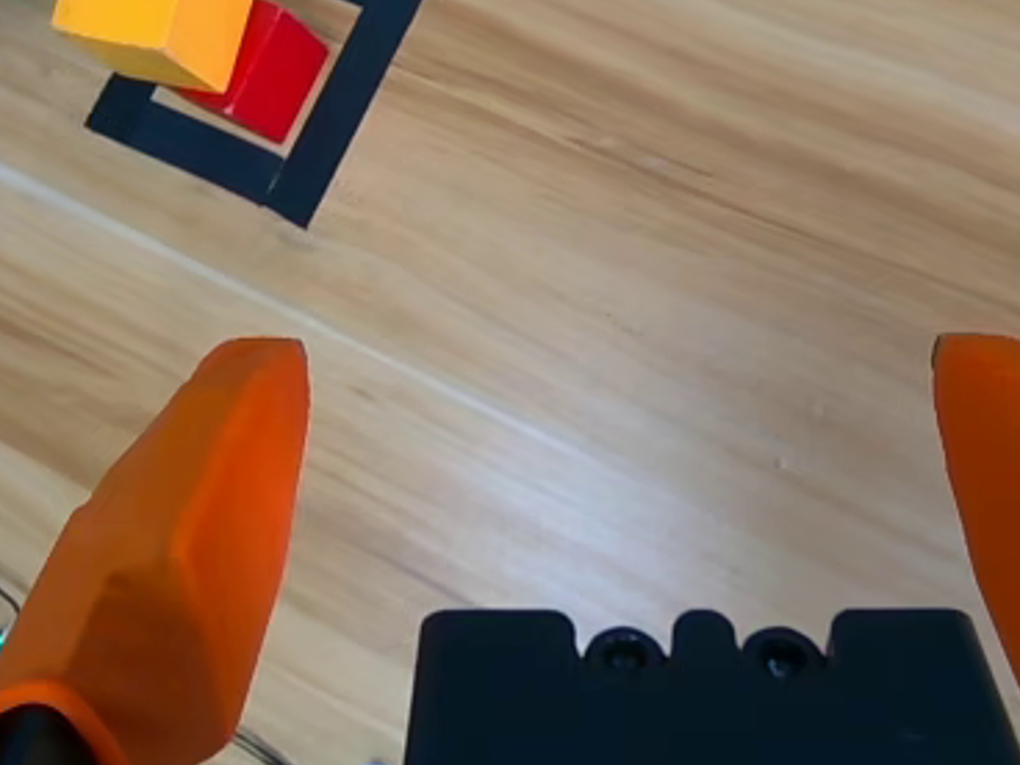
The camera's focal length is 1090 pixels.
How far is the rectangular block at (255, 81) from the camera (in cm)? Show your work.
Real size ~ 4.0 cm
Edge pixels: (233, 118), (293, 18)
Size in the image = sqrt((293 - 233)**2 + (118 - 18)**2) = 117 px
Depth = focal length * real size / size in the image = 1090 * 4.0 / 117 = 37.3 cm
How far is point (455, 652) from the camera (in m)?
0.079
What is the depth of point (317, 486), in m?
0.380
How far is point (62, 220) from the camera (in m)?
0.410
